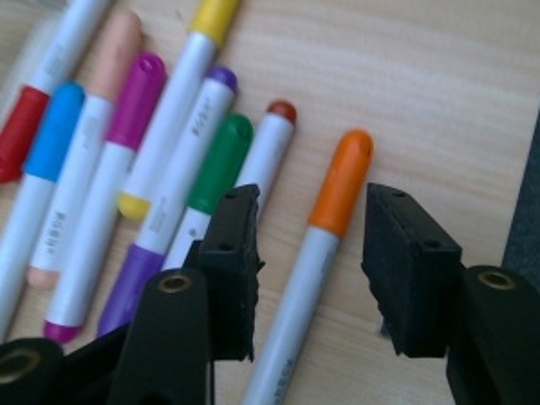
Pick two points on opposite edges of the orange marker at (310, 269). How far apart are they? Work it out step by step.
Actual size ~ 1.4 cm
Edge pixels: (295, 264), (327, 276)
Size in the image = sqrt((327 - 295)**2 + (276 - 264)**2) = 34 px
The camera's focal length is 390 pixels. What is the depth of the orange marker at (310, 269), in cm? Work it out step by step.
Depth = focal length * actual size / size in the image = 390 * 1.4 / 34 = 16.1 cm
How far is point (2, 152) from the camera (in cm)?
17.9
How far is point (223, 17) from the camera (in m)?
0.187
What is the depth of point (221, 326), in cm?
7.5
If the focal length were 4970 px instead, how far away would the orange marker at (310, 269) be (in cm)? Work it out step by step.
Depth = focal length * actual size / size in the image = 4970 * 1.4 / 34 = 204.6 cm
